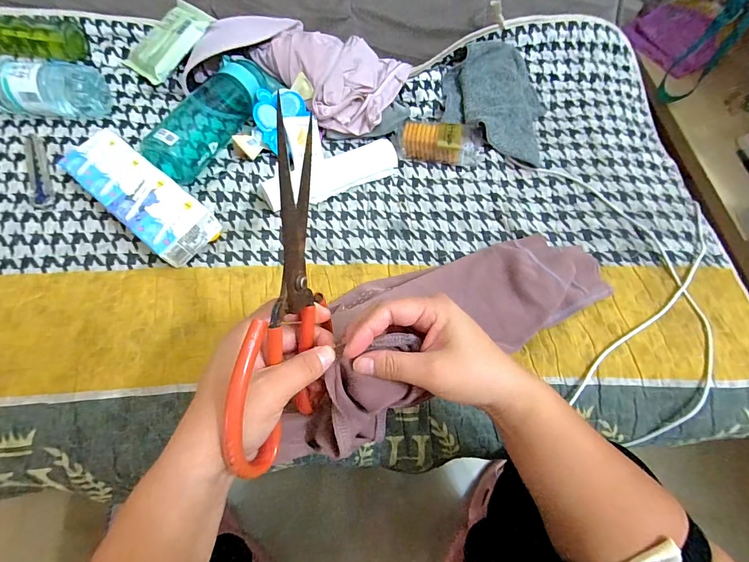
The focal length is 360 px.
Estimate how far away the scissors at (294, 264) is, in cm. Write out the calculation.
Opposite edges: (310, 116), (247, 479)
Physical size across the view ≈ 24.2 cm
Size in the image = sqrt((310 - 247)^2 + (479 - 116)^2) = 368 px
Distance from the camera = focal length * physical size / size in the image = 360 * 24.2 / 368 = 23.7 cm
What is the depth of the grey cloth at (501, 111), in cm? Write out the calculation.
Opposite edges: (501, 41), (501, 154)
Physical size across the view ≈ 17.6 cm
Size in the image = 154 - 41 = 113 px
Distance from the camera = focal length * physical size / size in the image = 360 * 17.6 / 113 = 56.1 cm
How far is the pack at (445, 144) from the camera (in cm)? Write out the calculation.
Opposite edges: (397, 135), (482, 148)
Physical size across the view ≈ 12.5 cm
Size in the image = sqrt((482 - 397)^2 + (148 - 135)^2) = 86 px
Distance from the camera = focal length * physical size / size in the image = 360 * 12.5 / 86 = 52.3 cm
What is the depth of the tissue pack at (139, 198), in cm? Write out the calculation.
Opposite edges: (82, 143), (201, 249)
Physical size across the view ≈ 19.3 cm
Size in the image = sqrt((201 - 82)^2 + (249 - 143)^2) = 159 px
Distance from the camera = focal length * physical size / size in the image = 360 * 19.3 / 159 = 43.7 cm
